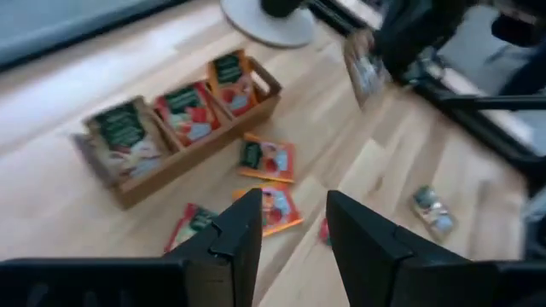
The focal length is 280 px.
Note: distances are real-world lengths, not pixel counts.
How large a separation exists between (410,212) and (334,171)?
0.454 ft

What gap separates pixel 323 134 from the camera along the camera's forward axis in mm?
452

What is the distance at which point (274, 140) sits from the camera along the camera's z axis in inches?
16.27

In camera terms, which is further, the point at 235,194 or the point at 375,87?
the point at 235,194

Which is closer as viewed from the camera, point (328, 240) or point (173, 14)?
point (328, 240)

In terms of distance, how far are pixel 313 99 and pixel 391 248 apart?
1.441 ft

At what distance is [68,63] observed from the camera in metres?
0.36

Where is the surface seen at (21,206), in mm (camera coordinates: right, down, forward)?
(-250, 50, 270)

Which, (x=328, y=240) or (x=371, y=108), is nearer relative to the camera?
(x=328, y=240)

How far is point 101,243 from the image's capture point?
0.28 m

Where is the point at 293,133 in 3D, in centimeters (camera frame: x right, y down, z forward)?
(2.9, -3.6, 43.1)

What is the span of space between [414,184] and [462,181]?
12.4 centimetres

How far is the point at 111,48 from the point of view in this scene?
0.39m

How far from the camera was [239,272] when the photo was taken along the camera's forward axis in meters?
0.06

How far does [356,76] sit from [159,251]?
25.9 cm

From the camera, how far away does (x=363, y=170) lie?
0.44 metres

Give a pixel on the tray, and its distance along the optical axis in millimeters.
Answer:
[175, 174], 325 millimeters

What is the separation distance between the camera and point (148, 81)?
1.277 ft
